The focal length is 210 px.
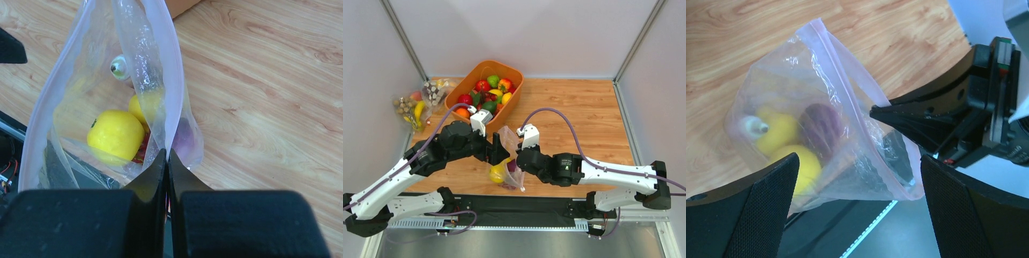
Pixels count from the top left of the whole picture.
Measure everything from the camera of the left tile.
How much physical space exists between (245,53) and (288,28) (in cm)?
8.7

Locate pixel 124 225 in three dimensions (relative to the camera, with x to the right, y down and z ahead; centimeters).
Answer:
(-0.7, 1.5, 3.2)

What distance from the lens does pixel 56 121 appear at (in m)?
0.393

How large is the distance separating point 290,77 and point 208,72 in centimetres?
14.1

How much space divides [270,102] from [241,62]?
0.289 feet

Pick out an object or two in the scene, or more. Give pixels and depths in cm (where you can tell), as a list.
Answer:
- zip-top bag (155,64)
- round yellow fruit (115,136): 25.6 cm

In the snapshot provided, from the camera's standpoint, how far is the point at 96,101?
0.390m

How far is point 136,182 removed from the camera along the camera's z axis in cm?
8.8

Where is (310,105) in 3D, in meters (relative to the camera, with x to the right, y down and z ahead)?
(0.238, -0.038, 0.347)

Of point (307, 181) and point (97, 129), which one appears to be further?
point (307, 181)

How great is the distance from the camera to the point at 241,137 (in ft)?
1.157

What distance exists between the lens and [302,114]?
0.346 meters

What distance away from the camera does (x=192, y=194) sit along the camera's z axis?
35 mm

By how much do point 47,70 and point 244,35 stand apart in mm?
382

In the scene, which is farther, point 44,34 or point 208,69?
point 44,34

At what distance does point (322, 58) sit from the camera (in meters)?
0.354

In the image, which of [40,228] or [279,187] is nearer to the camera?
[40,228]

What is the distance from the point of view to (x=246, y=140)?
351 mm
